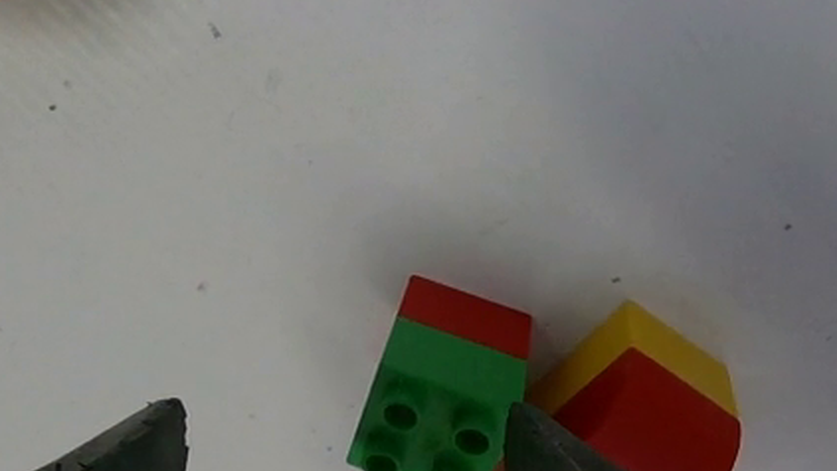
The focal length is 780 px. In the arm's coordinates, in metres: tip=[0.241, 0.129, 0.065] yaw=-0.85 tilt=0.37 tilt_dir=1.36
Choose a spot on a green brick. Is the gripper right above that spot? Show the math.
Green brick: pixel (444, 390)
Where the gripper would land: (380, 327)
Error right in the image ≈ 0.017 m
Error up in the image ≈ -0.004 m
Image right, in the arm's axes = (cos(yaw), sin(yaw)) = (cos(-0.85), sin(-0.85)) = (0.660, -0.751)
Image up, in the arm's axes = (-sin(yaw), cos(yaw)) = (0.751, 0.660)
Move = error right × image right + error up × image up = 0.017 × (0.660, -0.751) + (-0.004) × (0.751, 0.660) = (0.008, -0.015) m
New position = tip + move = (0.241, 0.129) + (0.008, -0.015) = (0.249, 0.114) m
Length of the move = √(0.008² + (-0.015)²) = 0.017 m
Lined up (within 0.02 m)? 0.017 < 0.02, so yes
